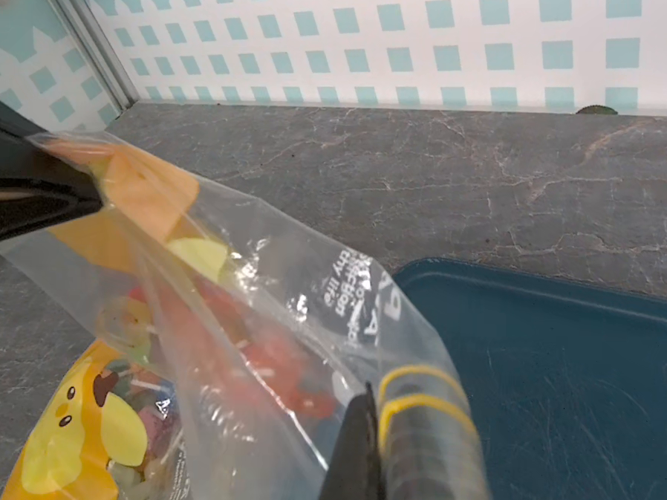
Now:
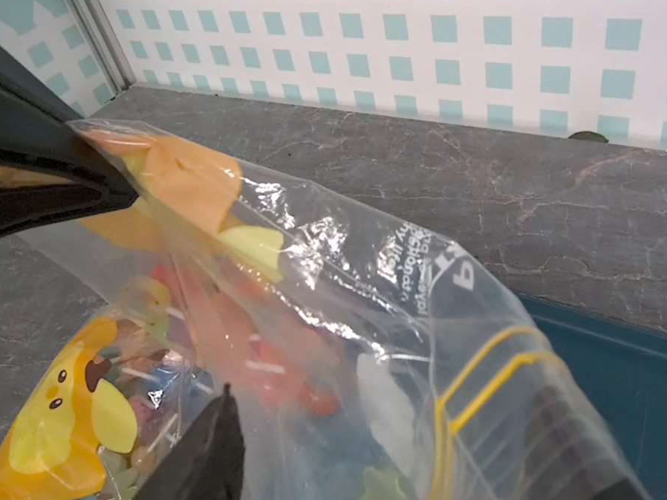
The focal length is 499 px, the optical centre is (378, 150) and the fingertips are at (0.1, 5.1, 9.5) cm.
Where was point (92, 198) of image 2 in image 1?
[60, 207]
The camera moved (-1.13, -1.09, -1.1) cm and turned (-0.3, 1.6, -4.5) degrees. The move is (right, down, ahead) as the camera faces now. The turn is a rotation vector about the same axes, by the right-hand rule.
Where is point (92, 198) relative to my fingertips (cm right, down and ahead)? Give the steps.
Same point in image 1: (60, 207)
Lens distortion: small
Without the rotation = (60, 207) rotated by (0.3, -1.6, 4.5) degrees = (37, 179)
Parallax in x = 37 - 92 = -55 px
Pixels from centre = 37 - 378 = -341 px
Depth = (focal length · move right - pixels from centre · move ahead) / parallax = (499 · (-1.13) - (-341) · (-1.1)) / (-55) = (-563.87 - 375.1) / (-55) = -938.97 / (-55) = 17.1 cm
Right of the camera = (x - centre x) · depth / focal length = (92 - 378) · 17.1 / 499 = -9.8 cm
Down from the camera = (y - centre y) · depth / focal length = (198 - 150) · 17.1 / 499 = 1.6 cm
Offset = (right, down, depth) - fingertips = (-9.8, 1.6, 17.1) - (0.1, 5.1, 9.5) = (-9.9, -3.5, 7.6) cm
Between the fingers? no
